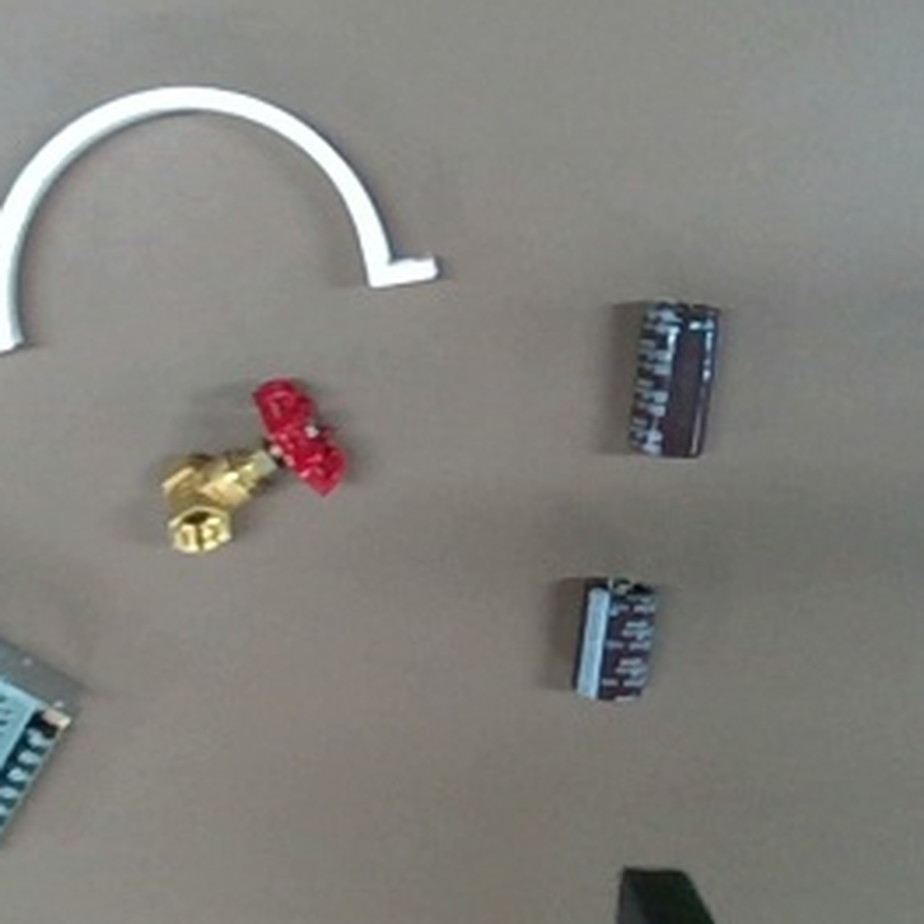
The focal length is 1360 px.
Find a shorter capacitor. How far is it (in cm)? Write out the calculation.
Pixel: (621, 607)
Edge pixels: (610, 702), (625, 580)
Size in pixels = sqrt((625 - 610)^2 + (702 - 580)^2) = 123 px
Real size ≈ 5.2 cm
Depth = focal length * real size / size in pixels = 1360 * 5.2 / 123 = 57.5 cm
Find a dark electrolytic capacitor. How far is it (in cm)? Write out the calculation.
Pixel: (677, 365)
Edge pixels: (665, 458), (682, 301)
Size in pixels = sqrt((682 - 665)^2 + (458 - 301)^2) = 158 px
Real size ≈ 6.3 cm
Depth = focal length * real size / size in pixels = 1360 * 6.3 / 158 = 54.2 cm
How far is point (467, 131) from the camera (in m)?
0.555
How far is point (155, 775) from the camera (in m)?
0.602
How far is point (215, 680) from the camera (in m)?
0.595
